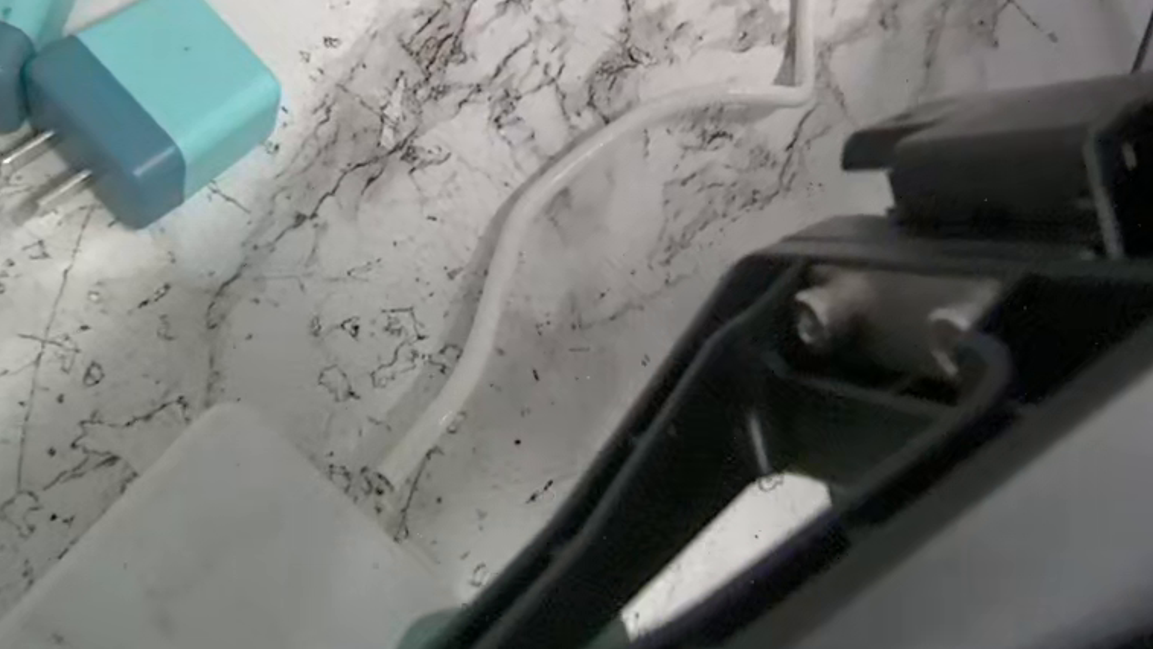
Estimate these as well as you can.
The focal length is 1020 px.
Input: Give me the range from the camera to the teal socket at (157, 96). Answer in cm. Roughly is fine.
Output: I'd say 24 cm.
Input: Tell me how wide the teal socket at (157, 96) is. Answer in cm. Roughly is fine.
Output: Maybe 5 cm.
